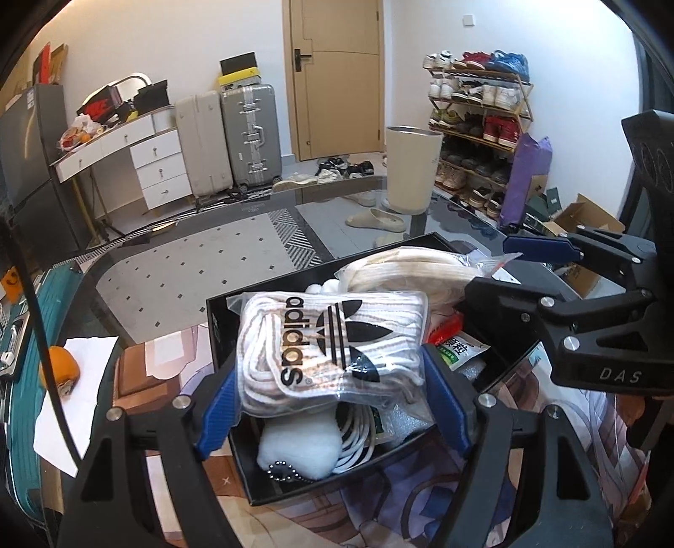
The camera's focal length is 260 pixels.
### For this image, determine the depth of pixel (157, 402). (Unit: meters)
The camera is 0.156 m from pixel (157, 402).

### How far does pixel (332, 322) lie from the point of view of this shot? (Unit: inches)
Close to 4.2 in.

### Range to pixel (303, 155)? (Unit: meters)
Roughly 2.111 m.

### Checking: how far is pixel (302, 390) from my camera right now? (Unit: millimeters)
I'd say 85 mm.

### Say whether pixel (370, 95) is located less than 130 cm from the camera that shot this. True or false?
false

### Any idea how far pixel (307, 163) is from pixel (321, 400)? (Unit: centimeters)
It comes to 225.7 cm.

